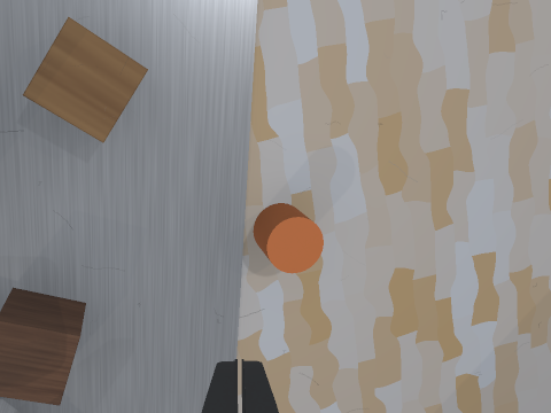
the block at (85, 80) depth from viewpoint:
0.181 m
more remote of the cube at (32, 348) and the surface at (392, 154):
the surface at (392, 154)
viewer distance to the cylinder at (288, 238):
0.228 m
distance from camera to the surface at (324, 343):
0.278 m
dist the cube at (32, 348) to the surface at (223, 119):
0.126 m
measured depth of the surface at (215, 79):
0.225 m
the surface at (242, 94) depth value:
0.230 m
the surface at (223, 119) camera range:
0.231 m
